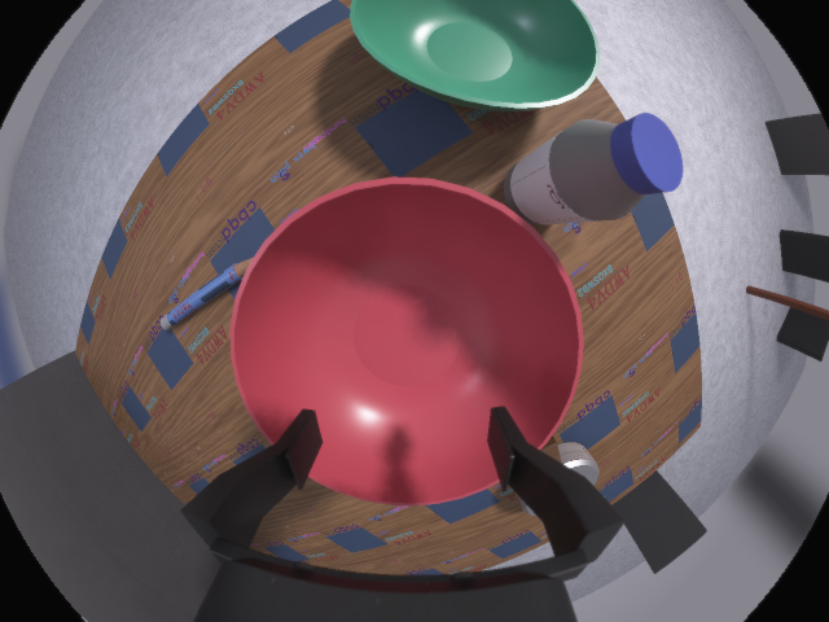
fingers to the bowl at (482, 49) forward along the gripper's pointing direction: 3.5 in
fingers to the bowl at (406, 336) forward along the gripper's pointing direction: 3.5 in
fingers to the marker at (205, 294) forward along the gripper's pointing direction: 3.0 in
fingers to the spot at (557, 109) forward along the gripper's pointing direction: 3.7 in
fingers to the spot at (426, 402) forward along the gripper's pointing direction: 3.3 in
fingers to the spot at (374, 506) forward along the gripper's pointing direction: 3.6 in
